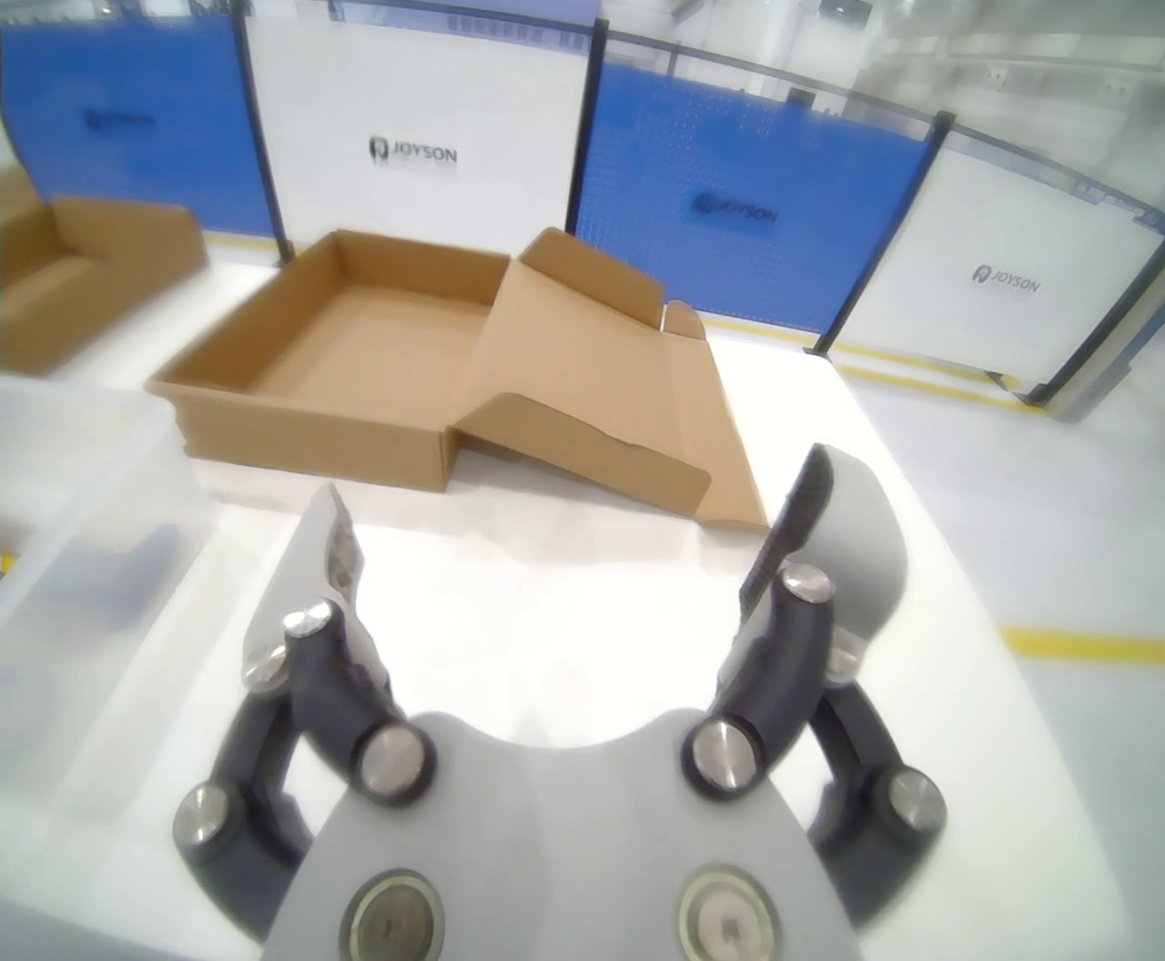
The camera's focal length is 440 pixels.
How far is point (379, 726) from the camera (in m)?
0.066
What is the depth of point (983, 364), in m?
2.514
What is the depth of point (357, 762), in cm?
5.9
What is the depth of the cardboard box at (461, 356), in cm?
42.7
